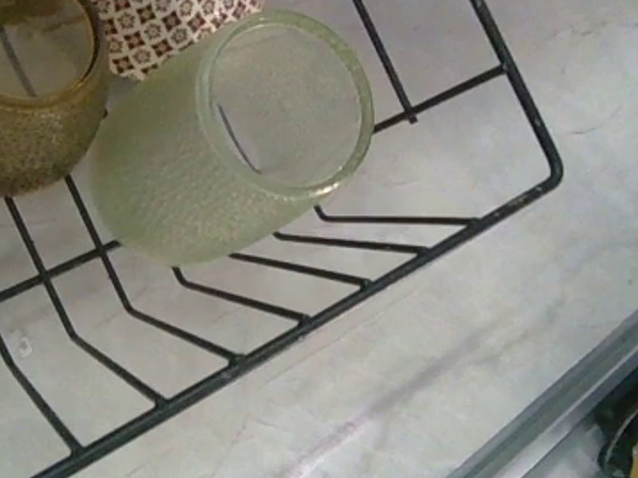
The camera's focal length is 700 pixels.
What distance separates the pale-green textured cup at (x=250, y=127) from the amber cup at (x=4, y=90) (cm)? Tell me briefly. I get 7.5 centimeters.
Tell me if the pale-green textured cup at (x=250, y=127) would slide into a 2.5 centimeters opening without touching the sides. no
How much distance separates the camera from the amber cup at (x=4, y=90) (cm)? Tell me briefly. 20.9 centimeters.
